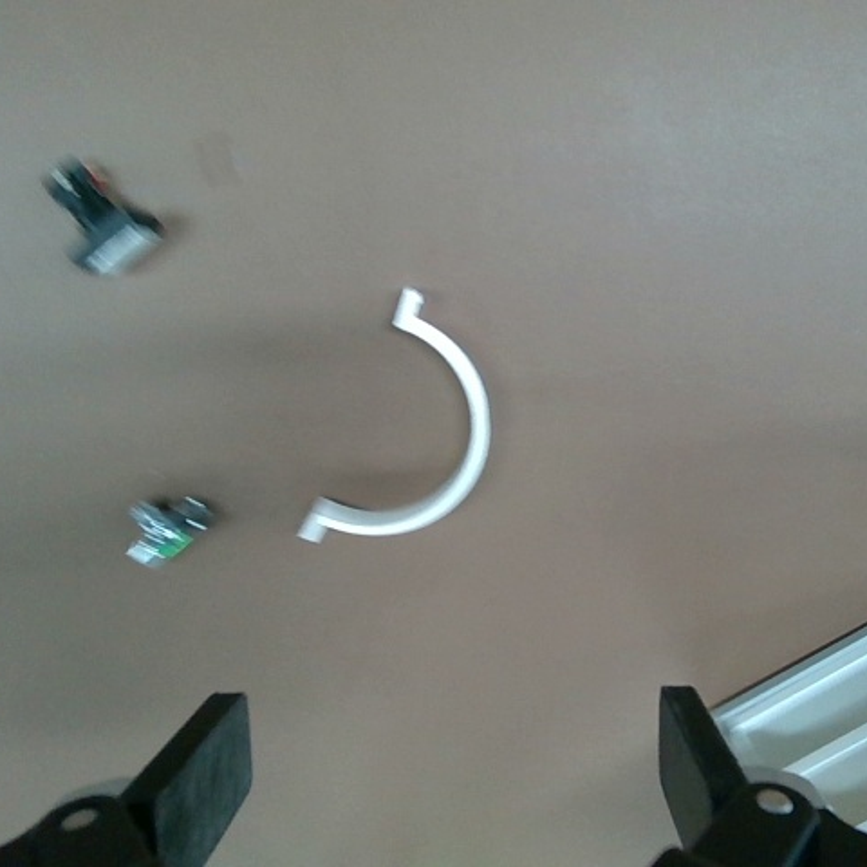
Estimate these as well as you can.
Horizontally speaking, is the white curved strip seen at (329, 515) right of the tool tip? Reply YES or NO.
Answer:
NO.
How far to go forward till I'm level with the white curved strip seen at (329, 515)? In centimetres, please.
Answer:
34.2
